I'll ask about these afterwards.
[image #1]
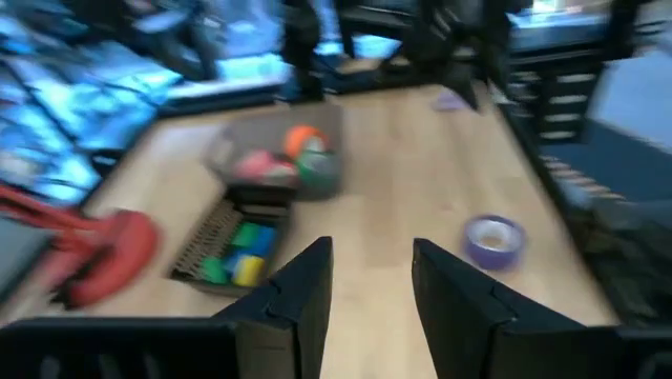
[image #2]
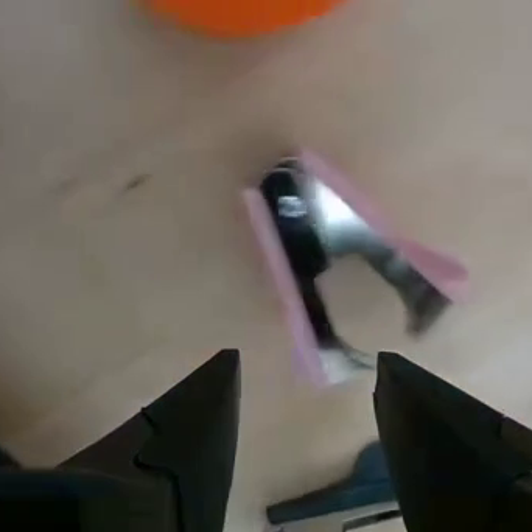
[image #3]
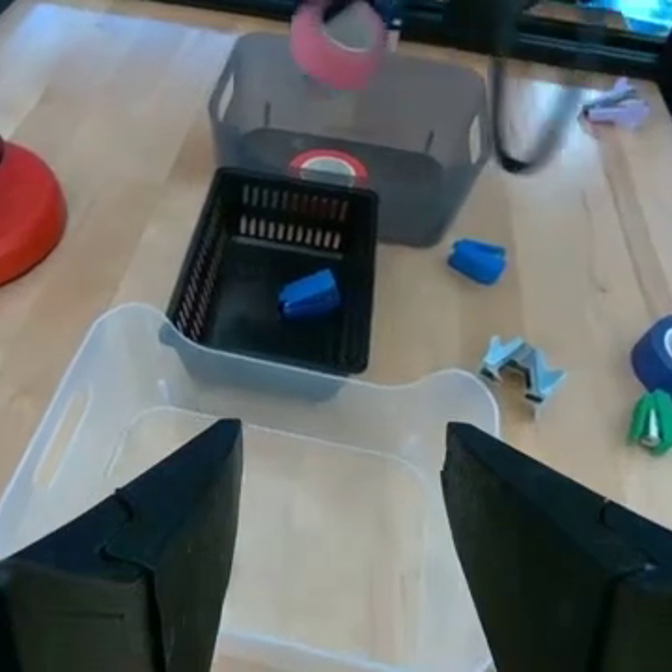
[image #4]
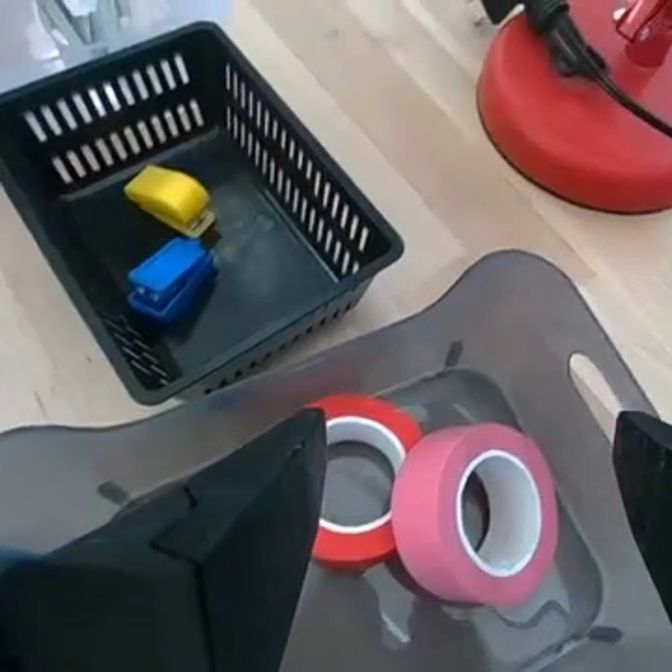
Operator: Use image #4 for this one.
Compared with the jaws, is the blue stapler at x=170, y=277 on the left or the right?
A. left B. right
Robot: A
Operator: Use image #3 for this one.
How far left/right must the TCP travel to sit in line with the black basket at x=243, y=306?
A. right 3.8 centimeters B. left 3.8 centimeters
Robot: B
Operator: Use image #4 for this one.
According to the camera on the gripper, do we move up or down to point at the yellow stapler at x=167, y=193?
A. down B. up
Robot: B
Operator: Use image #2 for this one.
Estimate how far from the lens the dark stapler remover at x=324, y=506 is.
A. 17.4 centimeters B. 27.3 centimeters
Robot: A
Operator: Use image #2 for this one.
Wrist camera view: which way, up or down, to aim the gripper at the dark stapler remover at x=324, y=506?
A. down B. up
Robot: A
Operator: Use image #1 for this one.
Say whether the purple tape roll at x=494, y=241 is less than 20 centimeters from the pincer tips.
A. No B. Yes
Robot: A
